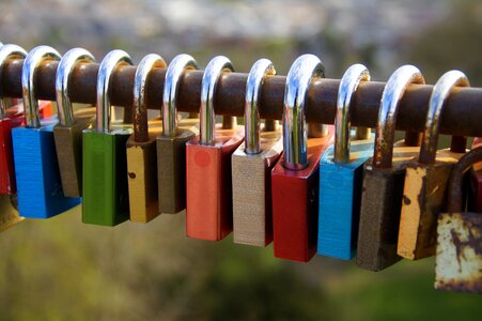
### I need the actual distance from the beige padlock at pixel (254, 166) to the blue padlock at pixel (343, 176), not the on-screen one. [meters]
~0.034 m

### Can you tell if the padlock at pixel (297, 168) is more than 0.7 m away from the camera? True or false?
false

### What's the depth to the beige padlock at pixel (254, 166) (meters)?
~0.391 m

### What is the distance between the camera and the orange padlock at pixel (210, 165) (meters)?
~0.398 m

### Not the pixel distance, the real one: how far is the green padlock at pixel (106, 155) from the orange padlock at pixel (210, 165) (meters)?
~0.043 m

